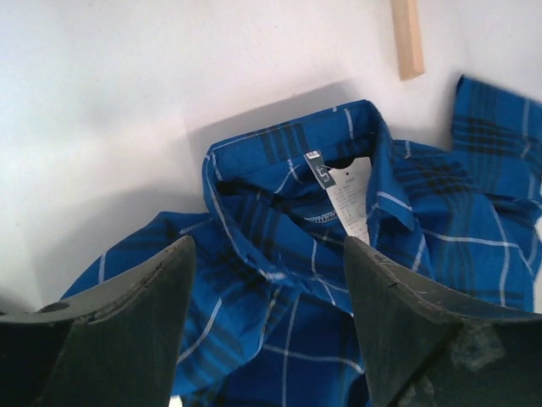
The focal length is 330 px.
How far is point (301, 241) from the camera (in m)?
0.274
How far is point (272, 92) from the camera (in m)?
0.316
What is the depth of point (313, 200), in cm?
29.9
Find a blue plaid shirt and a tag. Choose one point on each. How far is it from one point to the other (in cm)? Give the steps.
Blue plaid shirt: at (269, 339), depth ~ 26.4 cm
Tag: at (313, 157), depth ~ 28.7 cm
Gap in the image plane ~ 15.4 cm
Depth gap = 28.7 - 26.4 = 2.3 cm
Total distance = sqrt(gap in the image plane**2 + depth gap**2) = sqrt(15.4**2 + 2.3**2) = 15.6 cm
